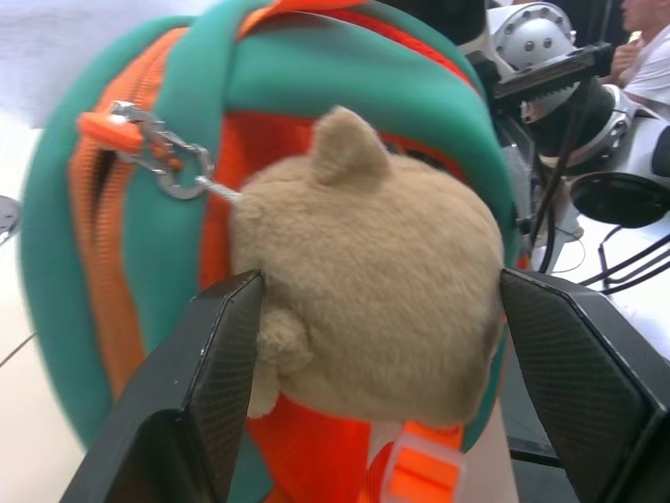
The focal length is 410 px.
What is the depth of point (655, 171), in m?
0.291
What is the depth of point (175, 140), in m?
0.102
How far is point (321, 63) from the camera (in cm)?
11.3
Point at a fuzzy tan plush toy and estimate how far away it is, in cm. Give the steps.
Location: (378, 256)
Endpoints: (367, 124), (367, 420)
Apparent size = 420 - 124 = 296 px
True size ≈ 7.0 cm
Depth = focal length * true size / apparent size = 410 * 7.0 / 296 = 9.7 cm
